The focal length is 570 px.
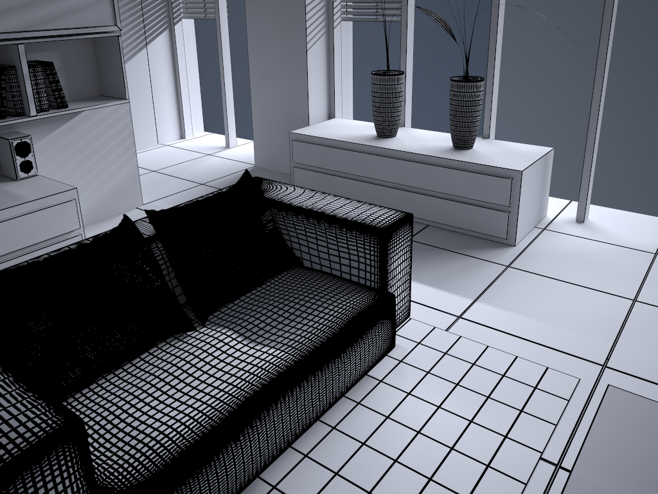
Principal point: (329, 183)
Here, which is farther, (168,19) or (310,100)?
(168,19)

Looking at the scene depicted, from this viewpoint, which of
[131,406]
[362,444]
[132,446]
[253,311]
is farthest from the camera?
[253,311]

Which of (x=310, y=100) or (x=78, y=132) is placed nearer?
(x=78, y=132)

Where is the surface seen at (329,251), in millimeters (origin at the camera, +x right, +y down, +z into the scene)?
(1, 270, 2273)

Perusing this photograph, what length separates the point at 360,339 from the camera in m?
1.96

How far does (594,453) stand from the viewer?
1285 mm

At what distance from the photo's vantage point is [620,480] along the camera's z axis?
1.21 metres

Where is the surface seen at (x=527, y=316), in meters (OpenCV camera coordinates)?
(0.89, 0.59, 2.53)

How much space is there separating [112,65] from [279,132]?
1.48m

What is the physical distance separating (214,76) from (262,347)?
8.91 meters

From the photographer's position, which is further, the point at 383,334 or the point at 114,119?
the point at 114,119

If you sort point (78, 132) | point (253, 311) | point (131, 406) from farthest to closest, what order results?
point (78, 132) > point (253, 311) > point (131, 406)

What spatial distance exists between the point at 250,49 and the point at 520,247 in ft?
8.40

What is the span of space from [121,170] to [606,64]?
3072 mm

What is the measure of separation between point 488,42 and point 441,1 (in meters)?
2.54

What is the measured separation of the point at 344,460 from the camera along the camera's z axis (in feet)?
5.82

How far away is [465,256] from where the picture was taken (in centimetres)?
312

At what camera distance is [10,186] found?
9.77ft

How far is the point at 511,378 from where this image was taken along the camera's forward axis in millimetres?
2130

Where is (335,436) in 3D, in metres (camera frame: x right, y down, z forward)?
(0.02, 0.83, 1.87)

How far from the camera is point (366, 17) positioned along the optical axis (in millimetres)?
4227

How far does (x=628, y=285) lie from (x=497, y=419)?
1.27 meters

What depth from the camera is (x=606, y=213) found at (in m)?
3.66
